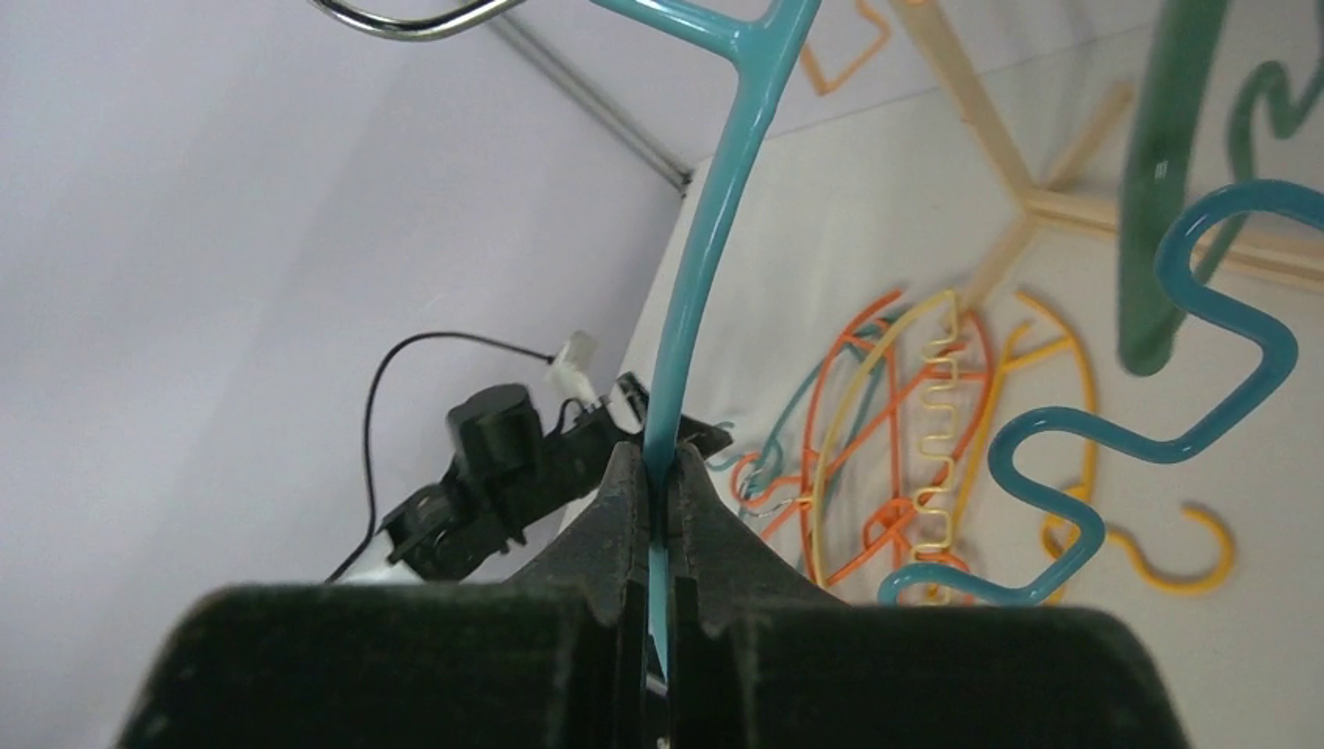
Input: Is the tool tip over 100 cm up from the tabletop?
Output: No.
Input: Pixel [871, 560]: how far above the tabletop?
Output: Relative to the tabletop, the height of pixel [871, 560] is 0.0 cm.
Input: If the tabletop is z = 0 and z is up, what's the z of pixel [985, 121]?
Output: Measured up from the tabletop, pixel [985, 121] is at 14.1 cm.
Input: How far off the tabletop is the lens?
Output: The camera is 55.9 cm above the tabletop.
